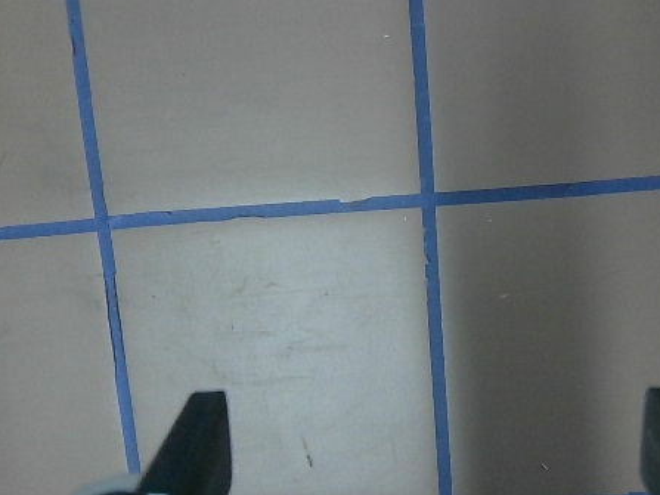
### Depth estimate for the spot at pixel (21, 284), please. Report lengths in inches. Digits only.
21.0

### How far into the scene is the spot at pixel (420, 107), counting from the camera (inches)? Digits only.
18.6

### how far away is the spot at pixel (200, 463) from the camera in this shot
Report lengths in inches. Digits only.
5.0

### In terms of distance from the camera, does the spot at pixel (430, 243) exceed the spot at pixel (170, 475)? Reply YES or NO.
YES.

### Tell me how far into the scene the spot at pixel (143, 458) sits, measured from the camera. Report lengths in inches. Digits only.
21.5

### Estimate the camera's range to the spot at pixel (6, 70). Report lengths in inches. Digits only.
19.9

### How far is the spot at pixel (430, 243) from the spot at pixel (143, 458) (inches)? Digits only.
10.9

